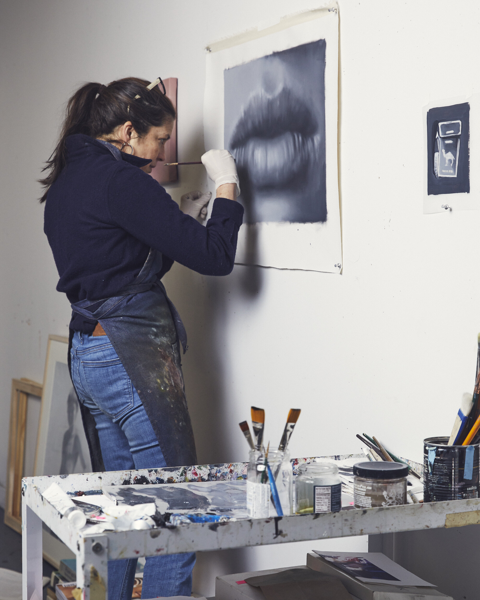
Measured in 3D, the distance from the paint smeared palette at <186, 497> to the blue handled brush at <274, 492> is 22 centimetres.
The estimated depth of the black lid jar at <380, 484> from the camera is 178 centimetres.
Relative to the camera, the surface at <405, 99> sits at a depth of 221 centimetres.
The estimated depth of the paint smeared palette at <186, 497> from the camera is 187 centimetres.
In camera coordinates, the blue handled brush at <274, 492> has a depth of 173 centimetres.
